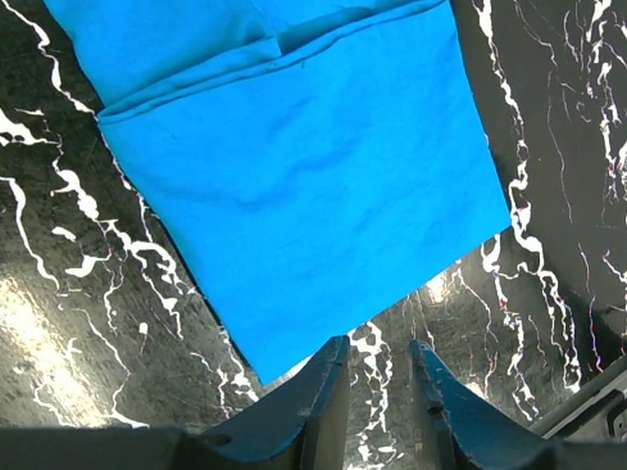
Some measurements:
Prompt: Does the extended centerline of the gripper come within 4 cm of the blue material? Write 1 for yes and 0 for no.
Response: 0

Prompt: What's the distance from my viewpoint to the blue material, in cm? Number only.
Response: 30.6

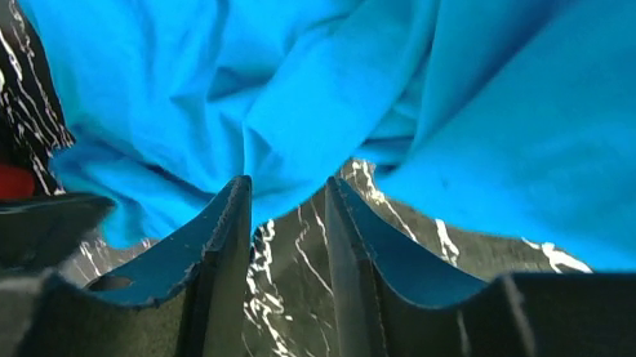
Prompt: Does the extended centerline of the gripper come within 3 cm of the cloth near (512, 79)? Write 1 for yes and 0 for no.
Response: 0

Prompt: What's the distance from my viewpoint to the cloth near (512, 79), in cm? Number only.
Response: 14.5

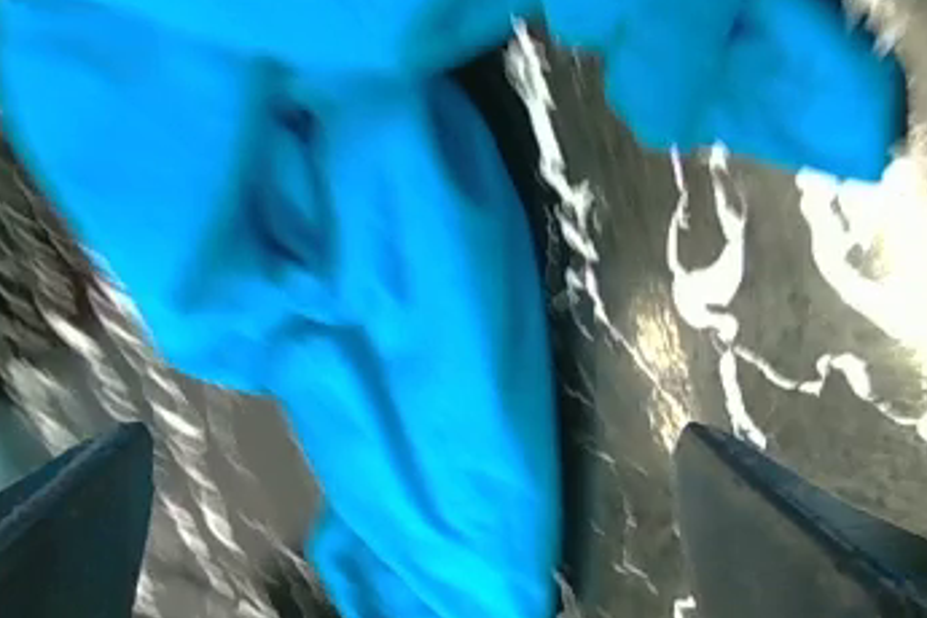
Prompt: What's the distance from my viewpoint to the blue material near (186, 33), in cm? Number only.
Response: 23.6

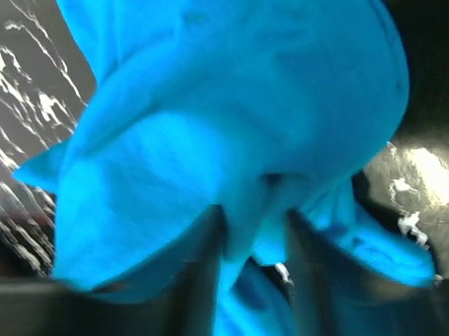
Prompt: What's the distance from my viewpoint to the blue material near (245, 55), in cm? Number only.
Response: 13.6

